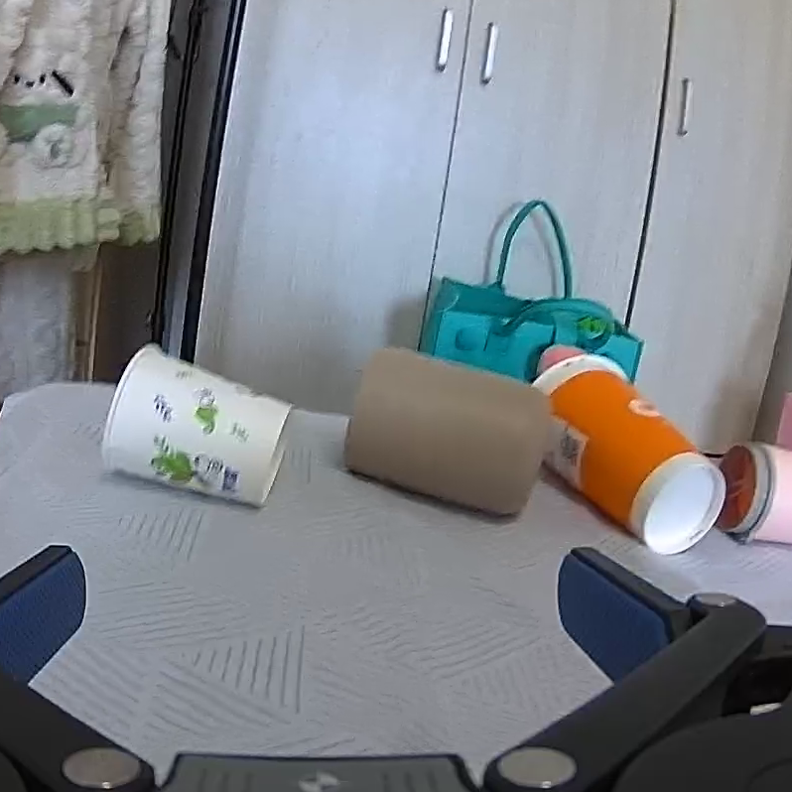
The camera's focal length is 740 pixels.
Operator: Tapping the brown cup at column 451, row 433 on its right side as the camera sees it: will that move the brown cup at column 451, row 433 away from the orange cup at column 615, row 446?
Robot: yes
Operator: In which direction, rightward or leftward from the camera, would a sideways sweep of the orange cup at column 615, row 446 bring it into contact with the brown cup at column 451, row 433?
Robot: leftward
